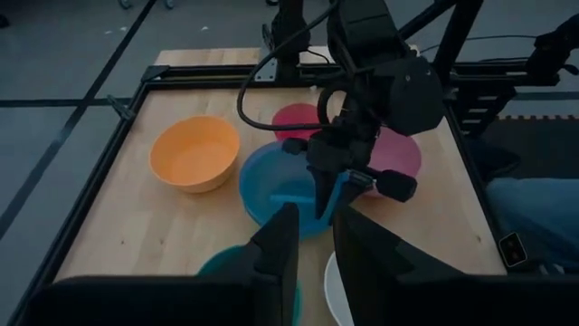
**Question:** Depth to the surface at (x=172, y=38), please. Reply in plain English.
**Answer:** In this image, the depth of the surface at (x=172, y=38) is roughly 2.375 m.

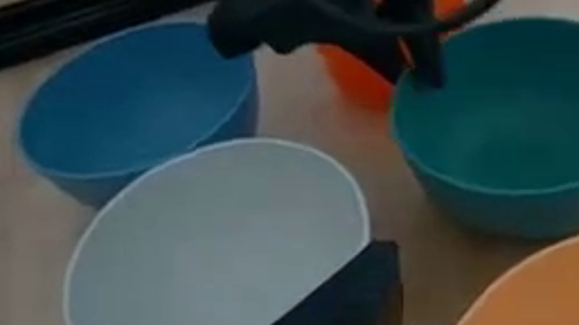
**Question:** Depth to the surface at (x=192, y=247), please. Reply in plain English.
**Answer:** In this image, the depth of the surface at (x=192, y=247) is roughly 0.426 m.

